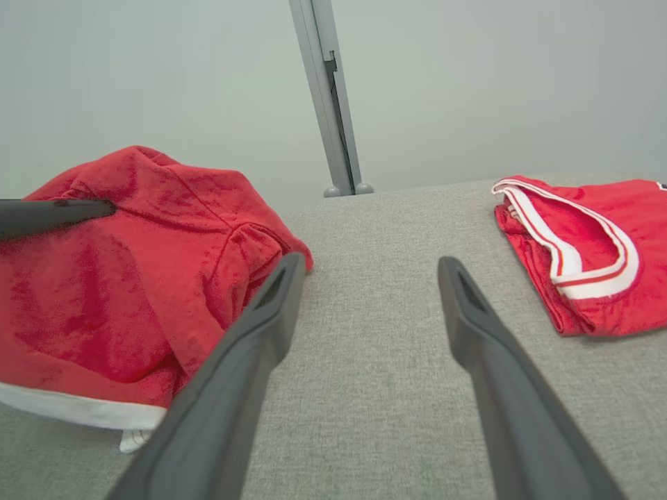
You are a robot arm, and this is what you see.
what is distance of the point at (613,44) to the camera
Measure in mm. 492
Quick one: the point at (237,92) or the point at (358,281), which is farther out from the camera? point at (237,92)
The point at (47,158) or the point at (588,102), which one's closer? point at (588,102)
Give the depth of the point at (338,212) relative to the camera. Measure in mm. 403
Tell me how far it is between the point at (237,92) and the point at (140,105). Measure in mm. 207
